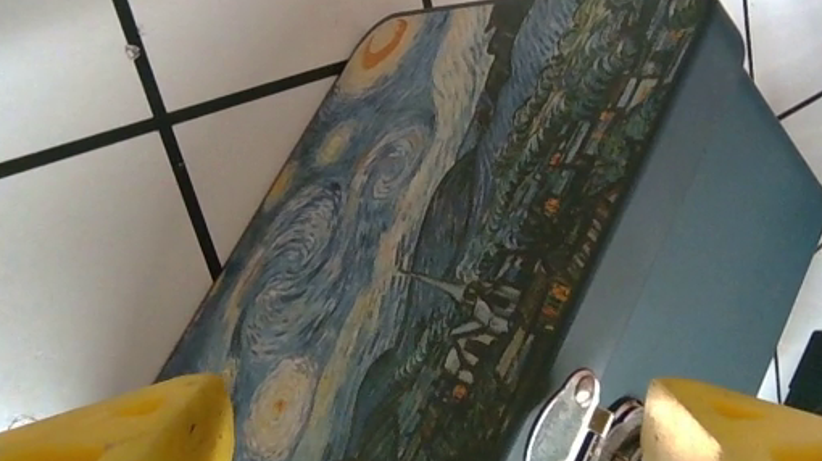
Q1. In the wrist camera, up or down from the end effector centerline, how far is the blue painting-print box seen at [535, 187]?
A1. About 16 millimetres up.

Q2. Guess how far the blue painting-print box is from the lens.
A2. Depth: 121 millimetres.

Q3. Measure the sideways offset of the blue painting-print box from the jaws.
A3. Looks like 19 millimetres right.

